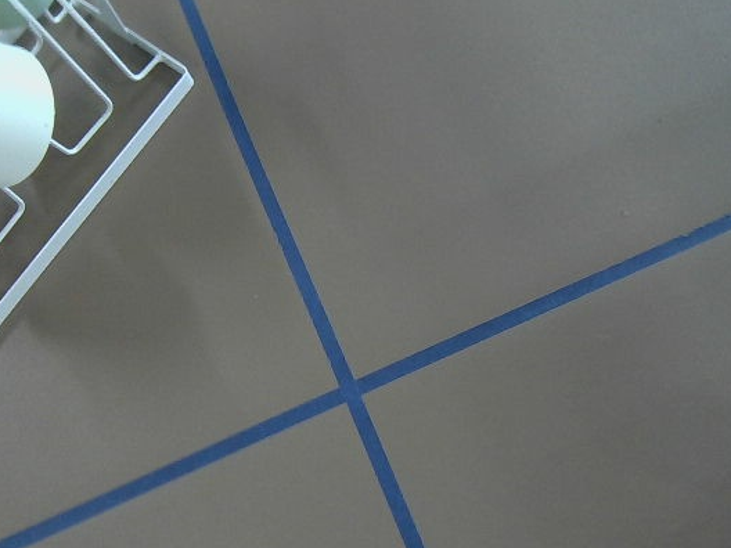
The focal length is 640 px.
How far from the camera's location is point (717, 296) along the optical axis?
39.5 centimetres

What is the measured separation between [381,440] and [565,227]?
0.180 meters

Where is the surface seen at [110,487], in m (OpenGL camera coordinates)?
(-0.154, -0.129, -0.391)

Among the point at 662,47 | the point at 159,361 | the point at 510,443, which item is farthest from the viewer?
the point at 662,47

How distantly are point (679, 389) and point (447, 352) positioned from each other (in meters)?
0.142

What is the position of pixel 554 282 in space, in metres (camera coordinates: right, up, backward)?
(0.120, -0.006, -0.405)

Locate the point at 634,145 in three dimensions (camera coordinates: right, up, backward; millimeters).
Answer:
(180, 85, -426)

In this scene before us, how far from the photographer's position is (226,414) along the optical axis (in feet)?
1.307

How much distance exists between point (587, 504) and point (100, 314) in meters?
0.324

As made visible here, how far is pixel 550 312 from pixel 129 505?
11.13 inches

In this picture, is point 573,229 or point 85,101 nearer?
point 573,229

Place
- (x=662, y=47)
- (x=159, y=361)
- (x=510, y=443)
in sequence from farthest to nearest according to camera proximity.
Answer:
(x=662, y=47)
(x=159, y=361)
(x=510, y=443)

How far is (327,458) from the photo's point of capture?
1.268ft

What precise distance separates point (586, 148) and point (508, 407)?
0.592 ft

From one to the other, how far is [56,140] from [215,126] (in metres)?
0.109

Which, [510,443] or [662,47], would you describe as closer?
[510,443]

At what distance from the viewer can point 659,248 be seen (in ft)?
1.331

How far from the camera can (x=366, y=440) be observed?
1.272ft

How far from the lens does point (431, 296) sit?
408 mm

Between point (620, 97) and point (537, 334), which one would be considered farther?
point (620, 97)

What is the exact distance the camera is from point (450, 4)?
46.4 cm

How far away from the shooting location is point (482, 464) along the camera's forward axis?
0.379 meters

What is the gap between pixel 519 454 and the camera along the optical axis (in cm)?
37.9
